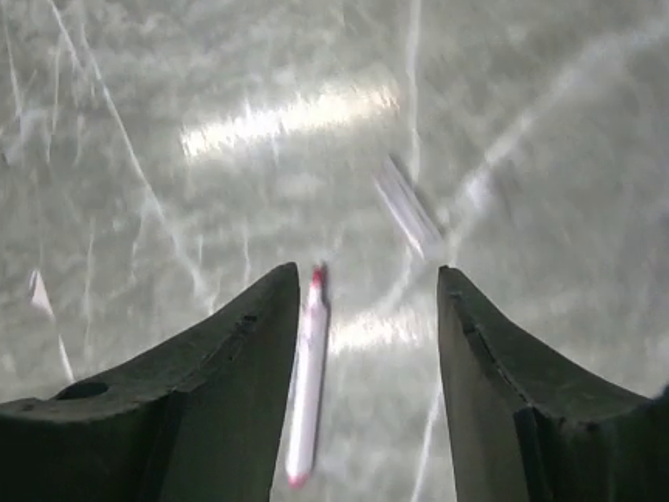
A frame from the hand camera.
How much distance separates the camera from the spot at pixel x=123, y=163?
11.8 inches
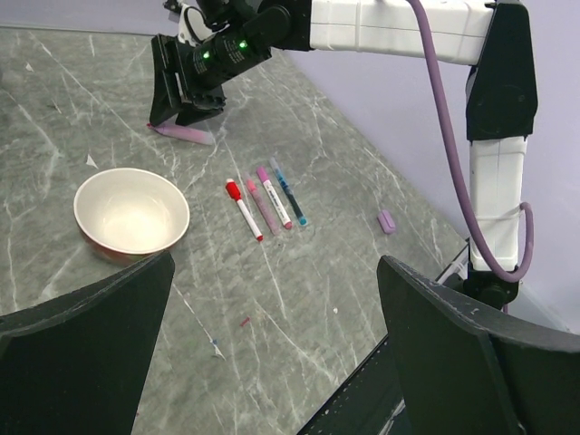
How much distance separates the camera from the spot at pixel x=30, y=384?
2.7 inches
